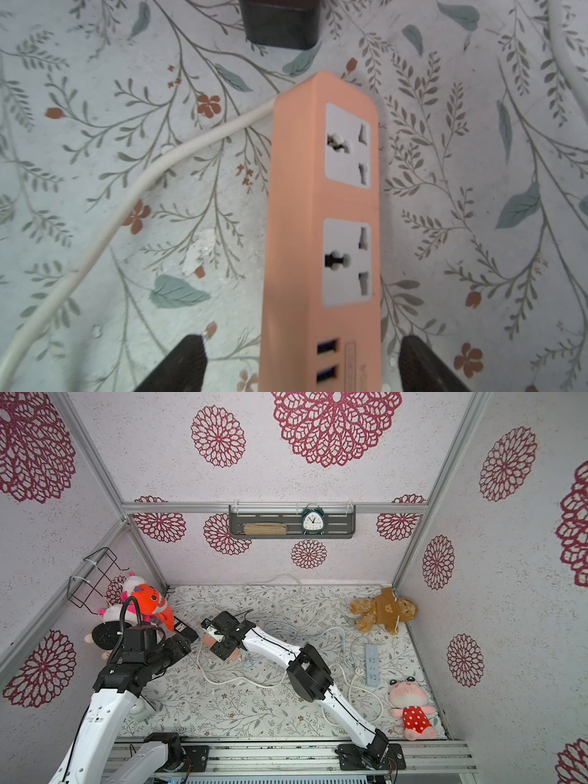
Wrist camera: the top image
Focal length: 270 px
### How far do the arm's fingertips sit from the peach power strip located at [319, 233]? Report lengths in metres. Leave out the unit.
0.042

